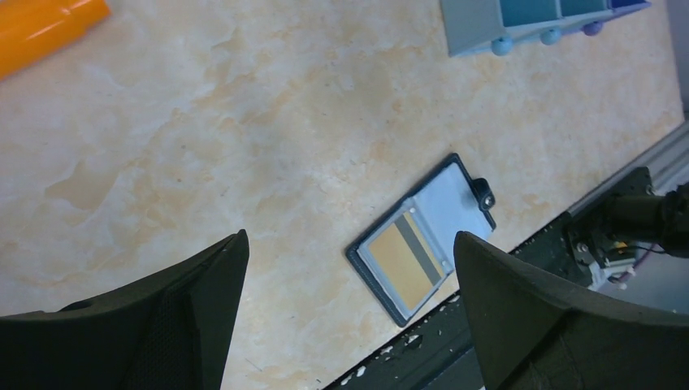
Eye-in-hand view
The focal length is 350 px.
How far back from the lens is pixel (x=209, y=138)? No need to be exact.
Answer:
0.27 m
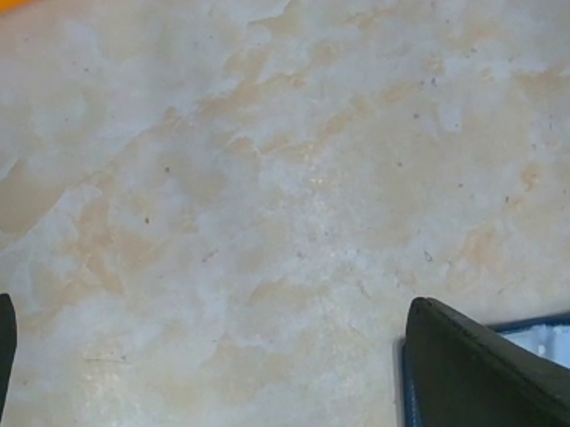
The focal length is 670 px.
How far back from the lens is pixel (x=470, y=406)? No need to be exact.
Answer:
0.11 m
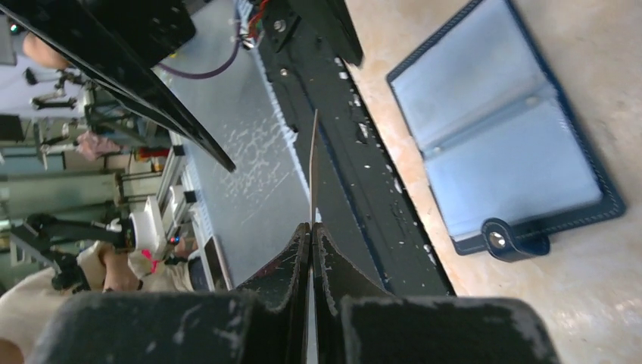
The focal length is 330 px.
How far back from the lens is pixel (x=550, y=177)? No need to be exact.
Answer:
0.19 m
